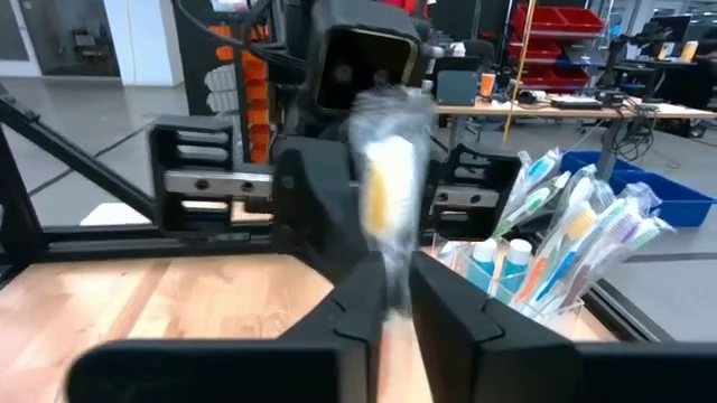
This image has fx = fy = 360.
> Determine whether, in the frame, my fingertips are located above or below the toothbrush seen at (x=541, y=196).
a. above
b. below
b. below
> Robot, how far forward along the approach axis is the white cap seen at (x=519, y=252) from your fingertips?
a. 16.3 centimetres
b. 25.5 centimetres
b. 25.5 centimetres
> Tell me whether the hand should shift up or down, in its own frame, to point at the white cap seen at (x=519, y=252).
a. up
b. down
b. down
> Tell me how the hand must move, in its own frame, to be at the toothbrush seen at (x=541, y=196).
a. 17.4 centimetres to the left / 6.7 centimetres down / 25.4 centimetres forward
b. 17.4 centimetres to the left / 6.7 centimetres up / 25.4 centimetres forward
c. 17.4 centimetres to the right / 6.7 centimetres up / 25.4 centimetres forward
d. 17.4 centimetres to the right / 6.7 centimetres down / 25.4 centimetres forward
d. 17.4 centimetres to the right / 6.7 centimetres down / 25.4 centimetres forward
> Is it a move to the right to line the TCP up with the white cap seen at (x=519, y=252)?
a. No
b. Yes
b. Yes
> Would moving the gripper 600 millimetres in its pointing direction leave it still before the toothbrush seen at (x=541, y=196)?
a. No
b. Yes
a. No
